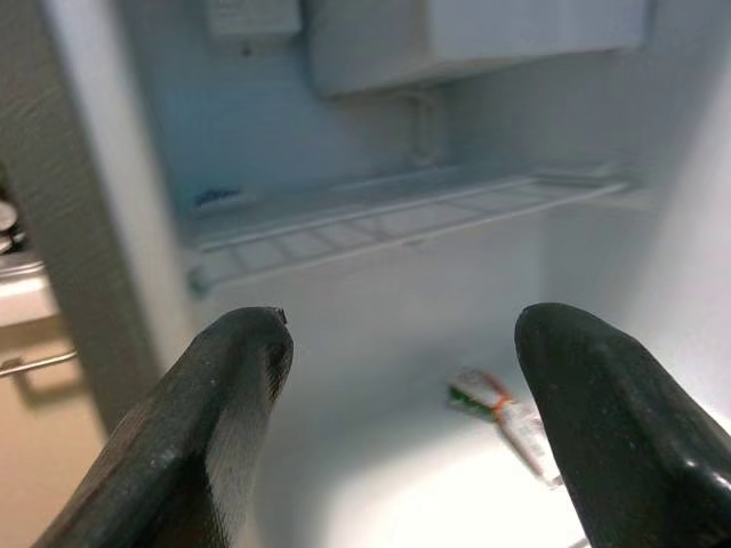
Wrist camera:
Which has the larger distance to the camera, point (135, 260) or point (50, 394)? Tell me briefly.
Point (50, 394) is the more distant one.
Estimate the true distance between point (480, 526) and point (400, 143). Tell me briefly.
roughly 39.2 cm
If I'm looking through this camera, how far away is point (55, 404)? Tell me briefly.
It's roughly 56.2 cm from the lens.
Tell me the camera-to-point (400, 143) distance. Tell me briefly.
Somewhere near 53.3 cm.
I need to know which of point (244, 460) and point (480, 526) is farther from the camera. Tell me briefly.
Point (480, 526) lies farther out.
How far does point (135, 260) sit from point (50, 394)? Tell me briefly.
I get 52.9 cm.
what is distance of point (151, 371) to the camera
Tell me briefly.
Approximately 16.3 cm.
